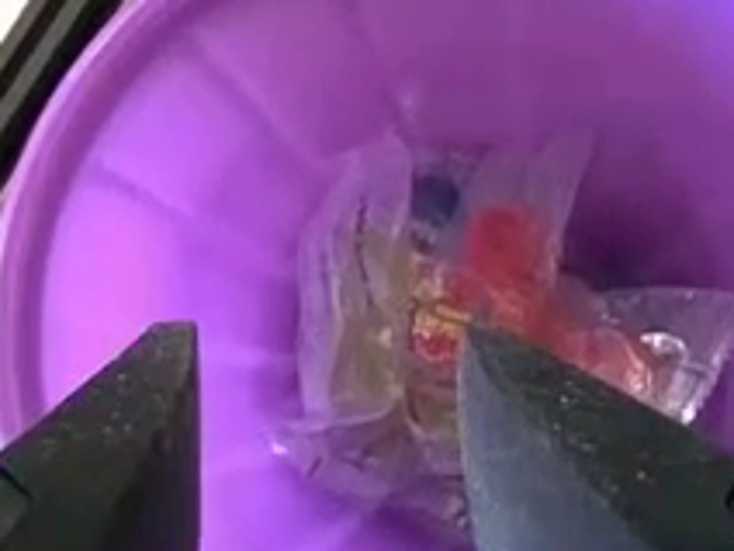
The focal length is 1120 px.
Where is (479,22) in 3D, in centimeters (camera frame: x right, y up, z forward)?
(2.3, 5.4, 24.0)

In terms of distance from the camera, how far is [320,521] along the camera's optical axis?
0.966 feet

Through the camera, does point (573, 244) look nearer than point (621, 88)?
No

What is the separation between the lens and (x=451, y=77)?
264 millimetres

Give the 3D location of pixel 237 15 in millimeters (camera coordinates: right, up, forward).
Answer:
(-27, 54, 228)

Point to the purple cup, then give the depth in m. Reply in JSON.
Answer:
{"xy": [292, 64], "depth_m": 0.251}

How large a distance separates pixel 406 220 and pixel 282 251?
35 mm

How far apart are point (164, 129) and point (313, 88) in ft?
0.137

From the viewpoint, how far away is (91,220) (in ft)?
0.752

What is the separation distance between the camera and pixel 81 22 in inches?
14.05

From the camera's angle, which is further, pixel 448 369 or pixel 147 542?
pixel 448 369

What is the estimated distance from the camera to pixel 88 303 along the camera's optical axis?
23.1 centimetres

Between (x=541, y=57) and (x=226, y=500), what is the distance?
126 millimetres

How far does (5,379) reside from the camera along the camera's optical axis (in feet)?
0.696

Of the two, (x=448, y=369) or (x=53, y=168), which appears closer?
(x=53, y=168)

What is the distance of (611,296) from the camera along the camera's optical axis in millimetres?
271

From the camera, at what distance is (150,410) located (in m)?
0.084

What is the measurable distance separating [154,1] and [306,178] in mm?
87
